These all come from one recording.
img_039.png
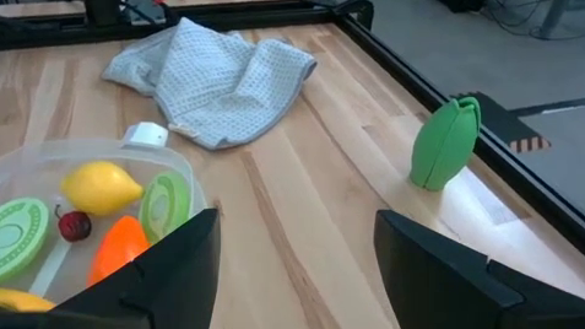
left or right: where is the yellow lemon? left
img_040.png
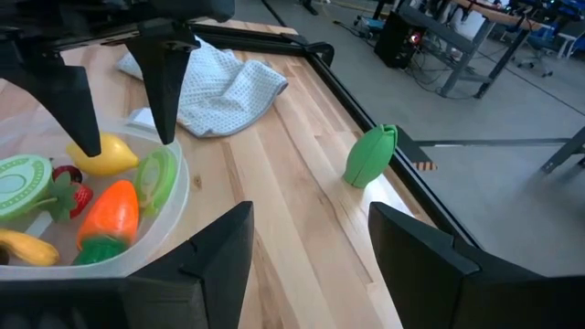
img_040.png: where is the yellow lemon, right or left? left
